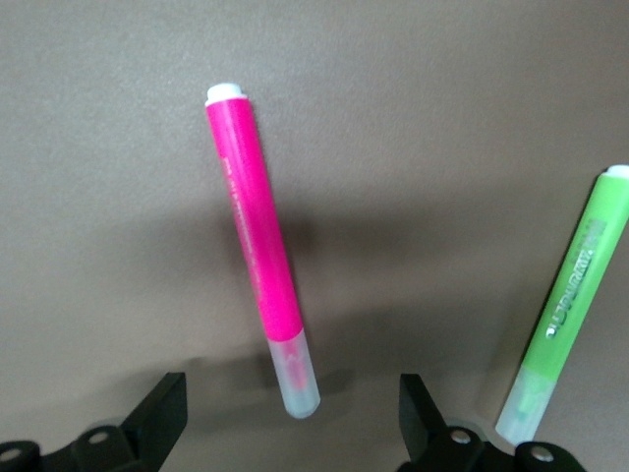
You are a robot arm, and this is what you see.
Q: When handing tools across in bottom-to-top image order, which of the green marker at pixel 605,213 or the pink marker at pixel 228,107 passes over first?
A: The green marker.
Q: If I'm facing the camera, should I look to my right or left of the green marker at pixel 605,213 to find the pink marker at pixel 228,107?
A: Right.
Q: Held up as a printed transparency and seen from its reverse side, which side of the pink marker at pixel 228,107 would the green marker at pixel 605,213 be on, left or right?
A: Left.
